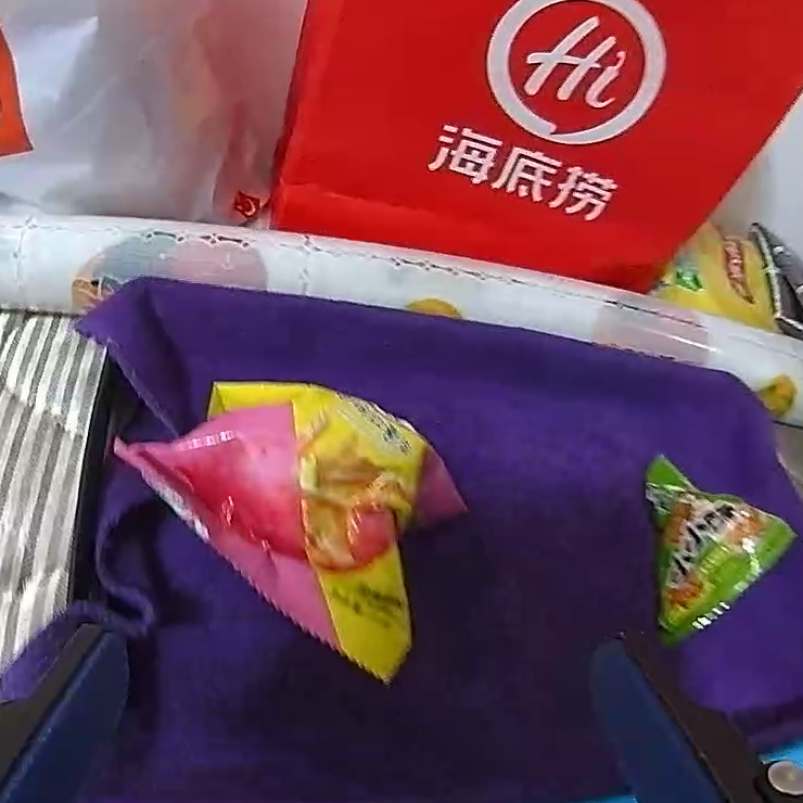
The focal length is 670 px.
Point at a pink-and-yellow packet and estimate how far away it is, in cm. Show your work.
Location: (328, 523)
Endpoints: (242, 575), (393, 416)
Span in the image = √((393 − 242)² + (575 − 416)²) = 219 px
Physical span ≈ 6.8 cm
Depth = focal length × physical span ÷ span in the image = 670 × 6.8 ÷ 219 = 20.8 cm
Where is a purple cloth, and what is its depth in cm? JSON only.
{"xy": [458, 697], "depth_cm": 22.5}
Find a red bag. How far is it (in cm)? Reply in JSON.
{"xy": [566, 35], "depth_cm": 24.2}
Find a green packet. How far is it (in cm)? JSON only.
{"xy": [708, 550], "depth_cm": 25.3}
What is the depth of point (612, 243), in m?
0.335
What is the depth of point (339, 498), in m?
0.198
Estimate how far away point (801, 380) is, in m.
0.373
